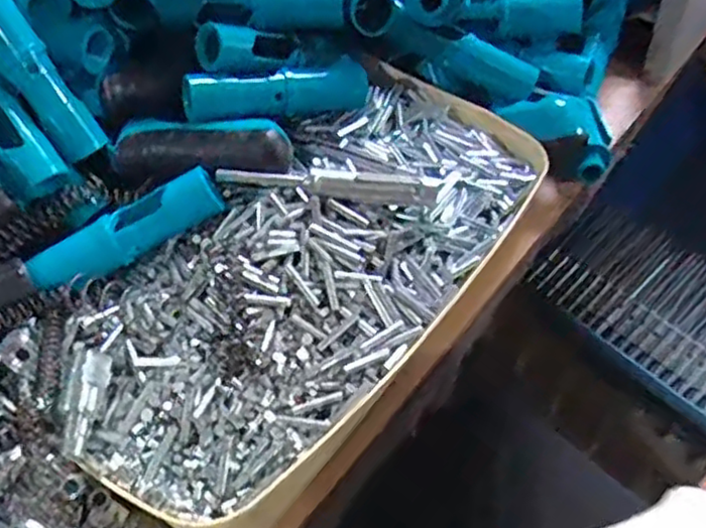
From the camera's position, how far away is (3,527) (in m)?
0.327

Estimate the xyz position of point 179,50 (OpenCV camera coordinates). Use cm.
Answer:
(-12.0, -14.8, 46.7)

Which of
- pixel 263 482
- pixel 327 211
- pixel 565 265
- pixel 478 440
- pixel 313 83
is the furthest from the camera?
pixel 565 265

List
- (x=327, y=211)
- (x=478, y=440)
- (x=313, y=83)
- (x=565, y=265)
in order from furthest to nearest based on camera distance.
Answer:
(x=565, y=265), (x=478, y=440), (x=313, y=83), (x=327, y=211)

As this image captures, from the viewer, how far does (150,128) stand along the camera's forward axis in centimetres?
43.3

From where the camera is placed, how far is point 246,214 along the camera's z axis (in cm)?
39.9

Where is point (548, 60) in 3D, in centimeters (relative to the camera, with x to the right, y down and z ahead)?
(14.7, -15.3, 50.9)

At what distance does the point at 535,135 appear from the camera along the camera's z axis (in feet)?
1.528

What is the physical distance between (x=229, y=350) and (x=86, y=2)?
0.229 meters

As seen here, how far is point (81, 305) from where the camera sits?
1.276 ft

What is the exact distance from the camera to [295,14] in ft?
1.509

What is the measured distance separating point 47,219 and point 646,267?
568mm

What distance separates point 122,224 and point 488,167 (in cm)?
23.6

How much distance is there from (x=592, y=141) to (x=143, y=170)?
0.316 meters

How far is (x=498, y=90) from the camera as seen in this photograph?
501 millimetres

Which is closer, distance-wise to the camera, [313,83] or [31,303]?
[31,303]

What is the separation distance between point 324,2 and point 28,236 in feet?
0.800

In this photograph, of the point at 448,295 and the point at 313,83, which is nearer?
the point at 448,295

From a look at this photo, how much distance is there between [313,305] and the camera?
1.224ft

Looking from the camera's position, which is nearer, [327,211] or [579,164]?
[327,211]

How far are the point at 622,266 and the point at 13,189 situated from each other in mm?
567

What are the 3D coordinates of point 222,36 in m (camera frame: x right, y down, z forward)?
(-0.083, -0.145, 0.431)

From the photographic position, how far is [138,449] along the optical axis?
0.337m
